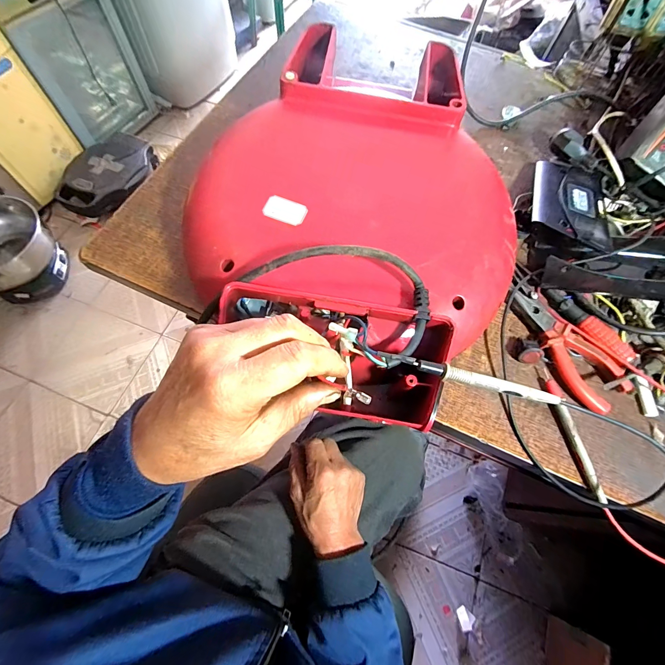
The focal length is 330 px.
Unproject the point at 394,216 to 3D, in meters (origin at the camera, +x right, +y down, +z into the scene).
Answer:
(0.058, -0.109, 0.313)

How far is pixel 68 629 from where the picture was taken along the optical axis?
0.211 m

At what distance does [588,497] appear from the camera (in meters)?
0.288

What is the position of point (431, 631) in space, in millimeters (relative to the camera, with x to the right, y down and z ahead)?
(263, 791, 885)

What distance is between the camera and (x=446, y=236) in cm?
30.7

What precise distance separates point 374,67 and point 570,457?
0.577 metres

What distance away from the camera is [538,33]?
4.520ft

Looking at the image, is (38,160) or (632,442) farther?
(38,160)

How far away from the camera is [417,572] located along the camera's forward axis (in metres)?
0.934

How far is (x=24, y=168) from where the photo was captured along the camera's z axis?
1283mm

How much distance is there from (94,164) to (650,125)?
172.4cm

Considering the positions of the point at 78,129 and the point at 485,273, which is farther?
the point at 78,129

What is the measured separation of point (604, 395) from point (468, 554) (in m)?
0.858

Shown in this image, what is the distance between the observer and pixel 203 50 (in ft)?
5.356

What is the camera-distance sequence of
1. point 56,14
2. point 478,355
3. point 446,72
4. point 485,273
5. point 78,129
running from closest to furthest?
1. point 485,273
2. point 478,355
3. point 446,72
4. point 56,14
5. point 78,129

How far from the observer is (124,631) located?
23.3 cm

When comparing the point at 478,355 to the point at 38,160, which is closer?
the point at 478,355

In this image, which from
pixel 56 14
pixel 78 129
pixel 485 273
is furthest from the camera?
pixel 78 129

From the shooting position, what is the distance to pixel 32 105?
1.222 meters

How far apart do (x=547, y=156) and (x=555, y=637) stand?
116.4 cm

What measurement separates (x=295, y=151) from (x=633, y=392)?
412mm

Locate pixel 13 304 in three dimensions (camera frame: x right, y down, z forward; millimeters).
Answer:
(-1147, -101, 1202)

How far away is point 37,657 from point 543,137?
28.09 inches
